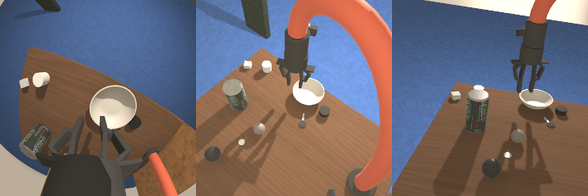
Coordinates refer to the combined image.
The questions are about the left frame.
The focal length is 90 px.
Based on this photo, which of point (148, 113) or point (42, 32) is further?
point (42, 32)

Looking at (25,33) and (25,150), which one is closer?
(25,150)

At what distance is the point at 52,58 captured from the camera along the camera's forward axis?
0.199 metres

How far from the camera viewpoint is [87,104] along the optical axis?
0.239 metres

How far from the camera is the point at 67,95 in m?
0.231

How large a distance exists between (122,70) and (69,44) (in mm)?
811

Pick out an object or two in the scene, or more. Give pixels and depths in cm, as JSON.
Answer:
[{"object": "block", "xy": [24, 83], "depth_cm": 19.8}, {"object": "can", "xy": [35, 141], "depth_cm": 18.3}, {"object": "cap", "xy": [135, 123], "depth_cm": 23.9}, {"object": "bowl", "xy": [113, 106], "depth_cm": 23.8}, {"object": "cylinder", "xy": [40, 79], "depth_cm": 18.1}]

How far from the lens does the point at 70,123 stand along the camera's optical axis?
0.258 meters

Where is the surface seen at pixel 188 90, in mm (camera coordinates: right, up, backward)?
(1988, 175, -1180)

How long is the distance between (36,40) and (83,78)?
1.454 metres

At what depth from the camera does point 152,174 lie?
1.221ft

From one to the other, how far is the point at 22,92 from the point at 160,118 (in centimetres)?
50.5

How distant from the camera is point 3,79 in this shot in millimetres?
1065

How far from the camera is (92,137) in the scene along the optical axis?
0.909 feet

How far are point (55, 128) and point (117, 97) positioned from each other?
0.761 feet

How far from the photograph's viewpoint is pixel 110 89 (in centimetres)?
20.9

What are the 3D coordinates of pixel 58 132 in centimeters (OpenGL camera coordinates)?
(-14.2, -12.5, -27.2)

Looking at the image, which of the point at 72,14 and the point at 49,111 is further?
the point at 72,14
